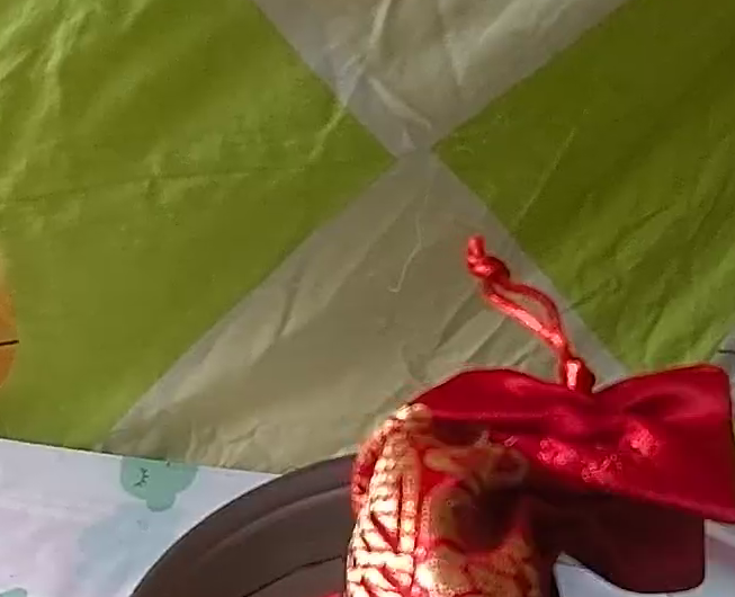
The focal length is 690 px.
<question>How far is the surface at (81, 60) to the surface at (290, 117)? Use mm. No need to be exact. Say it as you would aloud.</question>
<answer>ninety-two millimetres</answer>
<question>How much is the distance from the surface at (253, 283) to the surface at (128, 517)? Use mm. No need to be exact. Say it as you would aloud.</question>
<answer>one hundred twenty-six millimetres</answer>
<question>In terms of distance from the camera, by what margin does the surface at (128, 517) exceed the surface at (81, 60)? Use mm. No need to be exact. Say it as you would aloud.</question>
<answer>forty-eight millimetres</answer>
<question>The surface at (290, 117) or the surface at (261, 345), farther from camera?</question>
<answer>the surface at (261, 345)</answer>
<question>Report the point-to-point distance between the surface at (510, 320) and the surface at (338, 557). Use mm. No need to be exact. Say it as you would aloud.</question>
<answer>one hundred forty-five millimetres</answer>
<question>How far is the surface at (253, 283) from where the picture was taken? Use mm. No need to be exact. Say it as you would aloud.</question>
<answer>three hundred fifteen millimetres</answer>
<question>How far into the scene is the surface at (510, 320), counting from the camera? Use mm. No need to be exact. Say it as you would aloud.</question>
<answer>three hundred thirty-eight millimetres</answer>
